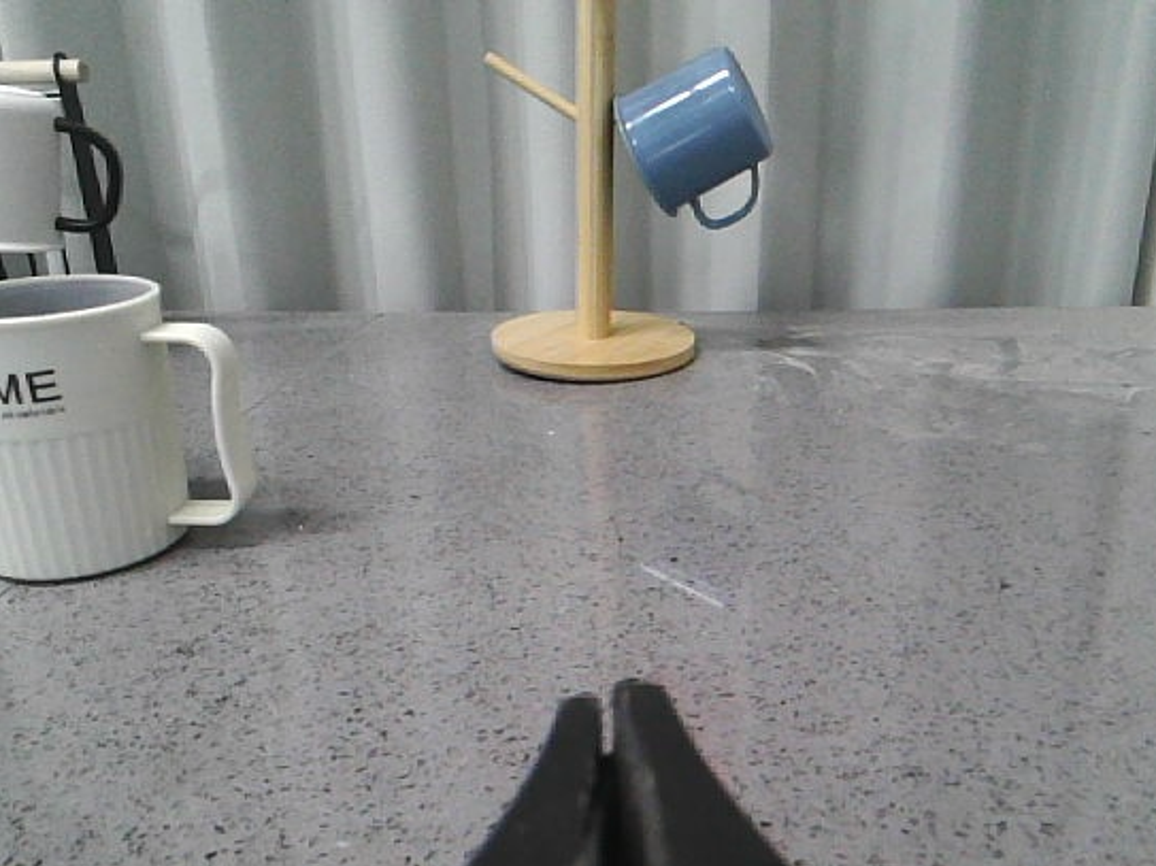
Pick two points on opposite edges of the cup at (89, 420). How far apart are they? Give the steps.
Real size ≈ 11.8 cm
Edges: (67, 277), (113, 570)
Size in pixels = √((113 - 67)² + (570 - 277)²) = 297 px
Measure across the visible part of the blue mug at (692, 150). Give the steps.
Real size ≈ 7.0 cm
Edges: (644, 175), (762, 116)
Size in pixels = √((762 - 644)² + (175 - 116)²) = 132 px
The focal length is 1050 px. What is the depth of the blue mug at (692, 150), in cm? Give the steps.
Distance from the camera = focal length × real size / size in pixels = 1050 × 7.0 / 132 = 55.7 cm
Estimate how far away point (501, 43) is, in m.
0.720
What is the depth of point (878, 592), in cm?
35.7
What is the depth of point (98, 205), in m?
0.643
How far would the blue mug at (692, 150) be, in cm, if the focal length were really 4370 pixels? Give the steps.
Distance from the camera = focal length × real size / size in pixels = 4370 × 7.0 / 132 = 231.7 cm
